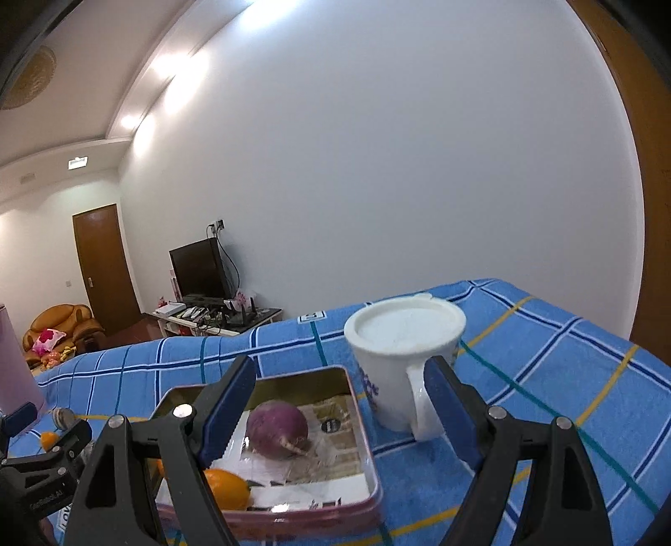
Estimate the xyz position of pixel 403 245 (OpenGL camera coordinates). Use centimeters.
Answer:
(29.4, 20.1, -113.1)

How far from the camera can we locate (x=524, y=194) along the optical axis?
0.78m

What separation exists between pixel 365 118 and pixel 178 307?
6.840 feet

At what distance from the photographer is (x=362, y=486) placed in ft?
0.49

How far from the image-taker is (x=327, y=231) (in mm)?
1305

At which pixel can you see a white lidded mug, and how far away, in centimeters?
[405, 361], 16.5 centimeters

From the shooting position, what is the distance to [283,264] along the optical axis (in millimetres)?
1514

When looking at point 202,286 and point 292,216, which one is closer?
point 292,216

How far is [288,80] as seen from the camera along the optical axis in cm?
109.8

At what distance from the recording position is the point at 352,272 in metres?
1.30

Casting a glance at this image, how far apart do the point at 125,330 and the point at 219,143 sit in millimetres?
3582

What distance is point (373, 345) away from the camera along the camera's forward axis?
177mm

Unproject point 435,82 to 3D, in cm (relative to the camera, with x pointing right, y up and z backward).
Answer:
(42.0, 89.5, -78.5)

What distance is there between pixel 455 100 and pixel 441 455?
3.892 ft

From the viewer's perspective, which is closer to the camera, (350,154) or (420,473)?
(420,473)

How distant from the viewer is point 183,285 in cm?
200.1

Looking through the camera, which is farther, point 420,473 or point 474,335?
point 474,335

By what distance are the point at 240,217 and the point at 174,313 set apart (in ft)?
3.62
